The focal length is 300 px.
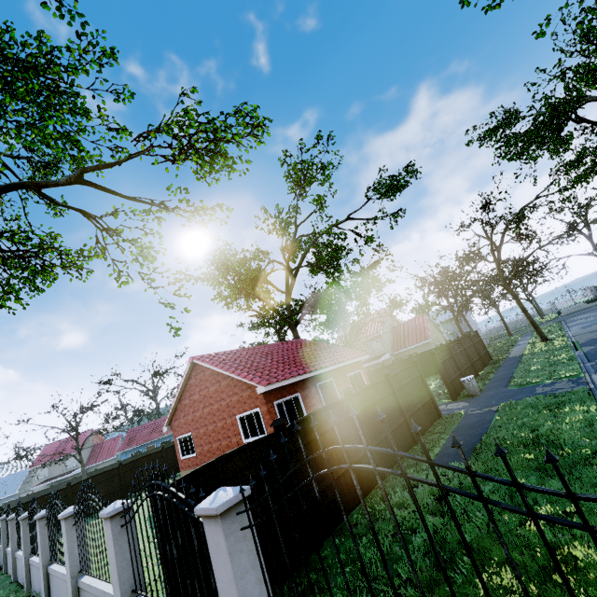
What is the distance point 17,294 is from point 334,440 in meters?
22.7

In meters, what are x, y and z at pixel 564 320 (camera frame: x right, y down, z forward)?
(33.60, 2.77, 37.66)

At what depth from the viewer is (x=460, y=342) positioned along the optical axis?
20.0 m

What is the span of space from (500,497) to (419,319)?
118ft

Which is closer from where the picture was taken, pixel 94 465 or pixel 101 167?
pixel 101 167

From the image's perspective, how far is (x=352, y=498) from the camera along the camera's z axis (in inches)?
285

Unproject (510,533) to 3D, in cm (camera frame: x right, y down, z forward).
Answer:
(334, 369, 470)

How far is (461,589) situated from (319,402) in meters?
13.4

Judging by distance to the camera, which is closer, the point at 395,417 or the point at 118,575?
the point at 118,575

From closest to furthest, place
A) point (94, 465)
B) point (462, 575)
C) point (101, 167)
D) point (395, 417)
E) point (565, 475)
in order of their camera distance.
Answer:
point (462, 575), point (565, 475), point (395, 417), point (101, 167), point (94, 465)

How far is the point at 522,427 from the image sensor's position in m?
8.42

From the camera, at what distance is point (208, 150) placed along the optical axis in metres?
15.6

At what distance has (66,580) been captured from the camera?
6.94 m

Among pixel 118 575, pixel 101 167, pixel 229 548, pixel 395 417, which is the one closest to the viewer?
pixel 229 548

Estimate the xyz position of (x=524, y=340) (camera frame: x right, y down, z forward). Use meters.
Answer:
(22.88, 4.29, 30.19)

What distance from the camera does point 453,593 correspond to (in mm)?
1730

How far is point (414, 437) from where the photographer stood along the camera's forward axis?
1038cm

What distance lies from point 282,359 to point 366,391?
9614mm

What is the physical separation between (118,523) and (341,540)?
4.08 m

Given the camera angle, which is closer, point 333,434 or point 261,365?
point 333,434

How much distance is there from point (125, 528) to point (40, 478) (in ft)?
223

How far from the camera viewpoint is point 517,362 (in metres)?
19.5

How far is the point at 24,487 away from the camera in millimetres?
53812
